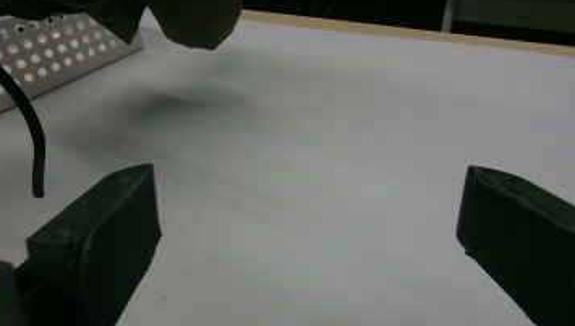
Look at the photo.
Query: I'd like the distance from the camera to the spot at pixel (428, 219). I need it in inches.
Result: roughly 8.2 in
Query: 9 in — is the spot at pixel (159, 132) closer than that to the camera? (Y/N)
Result: N
Query: Measure the spot at pixel (502, 182) to the spot at pixel (159, 132), straight line. I need it in inches.
Result: roughly 10.8 in
Query: Find out if the spot at pixel (483, 318) is farther than 11 in from the camera
(Y/N)
Result: N
Query: What's the depth to the spot at pixel (166, 2), in inches?
Result: roughly 9.5 in
Query: Quick one: depth of the spot at pixel (502, 182), in inches?
Result: roughly 3.3 in
